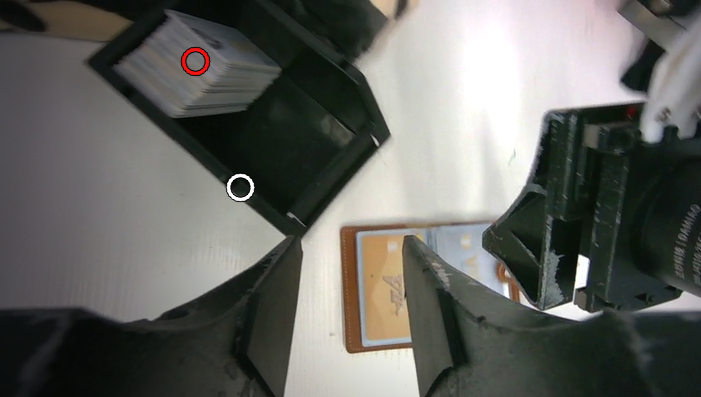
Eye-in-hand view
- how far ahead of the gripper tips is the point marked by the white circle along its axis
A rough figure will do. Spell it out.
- Seven centimetres.
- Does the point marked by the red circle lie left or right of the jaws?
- Left.
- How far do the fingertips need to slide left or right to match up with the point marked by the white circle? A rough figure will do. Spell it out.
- Seven centimetres left.
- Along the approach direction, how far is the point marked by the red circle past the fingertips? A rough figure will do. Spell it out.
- Fifteen centimetres.
